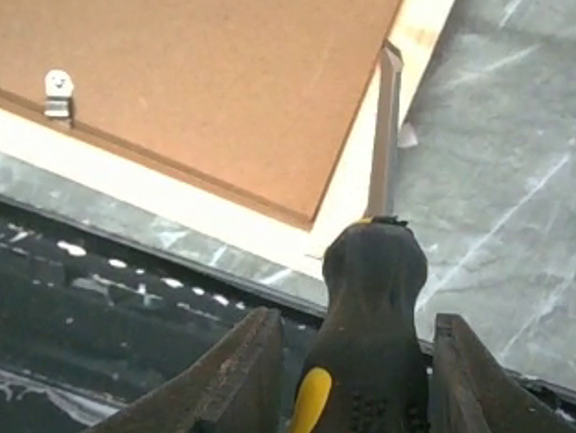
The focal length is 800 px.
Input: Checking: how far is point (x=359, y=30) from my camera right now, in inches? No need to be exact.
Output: 10 in.
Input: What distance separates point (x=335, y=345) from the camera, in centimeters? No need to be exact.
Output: 13 cm.
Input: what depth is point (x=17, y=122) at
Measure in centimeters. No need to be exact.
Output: 29 cm.
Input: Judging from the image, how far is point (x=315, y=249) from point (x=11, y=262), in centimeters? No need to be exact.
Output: 12 cm.
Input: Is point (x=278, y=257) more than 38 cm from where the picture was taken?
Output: No.
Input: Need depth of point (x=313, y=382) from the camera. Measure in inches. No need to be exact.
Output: 5 in.
